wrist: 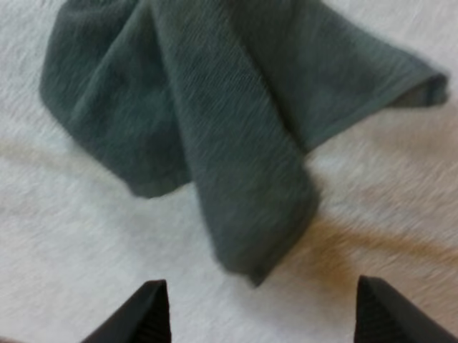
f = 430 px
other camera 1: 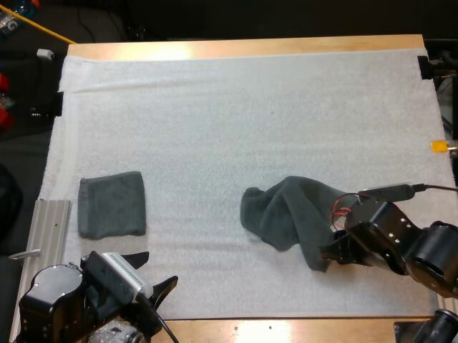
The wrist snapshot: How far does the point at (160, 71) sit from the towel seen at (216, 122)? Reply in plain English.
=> It's about 66 millimetres.
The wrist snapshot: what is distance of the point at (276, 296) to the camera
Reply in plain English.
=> 302 millimetres from the camera.
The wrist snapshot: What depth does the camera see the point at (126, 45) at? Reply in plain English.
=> I'd estimate 316 millimetres.
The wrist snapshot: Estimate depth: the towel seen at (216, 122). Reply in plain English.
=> It's 279 millimetres away.
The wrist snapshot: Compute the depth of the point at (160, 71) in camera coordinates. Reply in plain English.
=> I'd estimate 312 millimetres.
